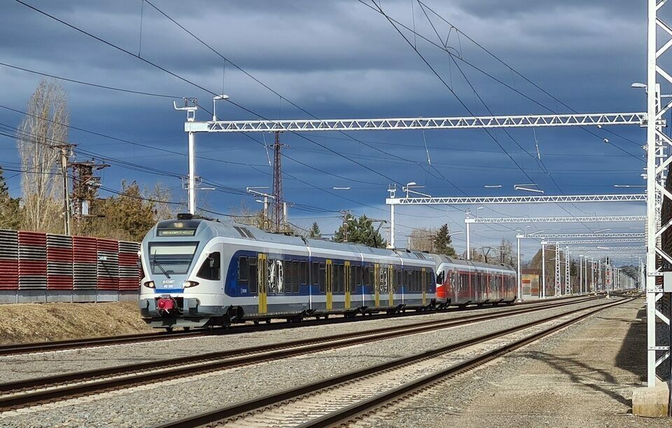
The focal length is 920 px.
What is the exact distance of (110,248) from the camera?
37.7 metres

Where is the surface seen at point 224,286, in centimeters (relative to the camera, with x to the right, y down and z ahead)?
(-335, 216, 2772)

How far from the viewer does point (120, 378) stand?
48.8 feet

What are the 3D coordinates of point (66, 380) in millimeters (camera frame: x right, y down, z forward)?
(-4361, 2692, 14945)

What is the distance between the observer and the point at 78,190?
72438 millimetres

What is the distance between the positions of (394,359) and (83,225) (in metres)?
50.0

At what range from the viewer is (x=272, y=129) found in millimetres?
39188

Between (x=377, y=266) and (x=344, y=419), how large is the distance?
33187 millimetres

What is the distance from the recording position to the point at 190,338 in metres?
26.8

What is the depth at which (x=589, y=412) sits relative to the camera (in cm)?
1245

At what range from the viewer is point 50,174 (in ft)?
237

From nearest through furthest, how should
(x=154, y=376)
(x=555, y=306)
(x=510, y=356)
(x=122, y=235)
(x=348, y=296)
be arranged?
(x=154, y=376) < (x=510, y=356) < (x=348, y=296) < (x=122, y=235) < (x=555, y=306)

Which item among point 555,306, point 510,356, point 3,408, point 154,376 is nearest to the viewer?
point 3,408

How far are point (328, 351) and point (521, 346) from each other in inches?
233

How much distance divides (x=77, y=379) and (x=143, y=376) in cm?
110

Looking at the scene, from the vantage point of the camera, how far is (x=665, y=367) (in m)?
19.2

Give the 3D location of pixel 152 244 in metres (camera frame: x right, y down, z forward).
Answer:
(-5.46, 0.92, 27.61)

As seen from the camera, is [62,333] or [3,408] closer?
[3,408]

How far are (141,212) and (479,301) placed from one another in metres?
28.4

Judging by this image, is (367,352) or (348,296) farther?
(348,296)

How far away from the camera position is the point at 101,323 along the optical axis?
107 feet

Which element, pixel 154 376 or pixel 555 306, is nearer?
pixel 154 376

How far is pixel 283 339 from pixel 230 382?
11.4m
